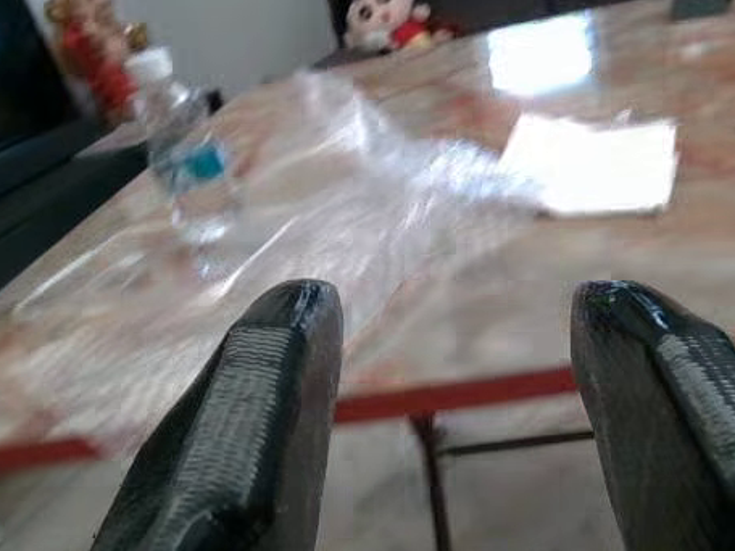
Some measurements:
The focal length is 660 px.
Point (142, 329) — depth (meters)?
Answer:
About 0.411 m
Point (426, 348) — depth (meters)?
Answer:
About 0.316 m
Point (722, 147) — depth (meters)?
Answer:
About 0.412 m
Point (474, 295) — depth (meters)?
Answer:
About 0.343 m
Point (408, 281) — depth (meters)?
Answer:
About 0.368 m
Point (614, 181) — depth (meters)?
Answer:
About 0.381 m
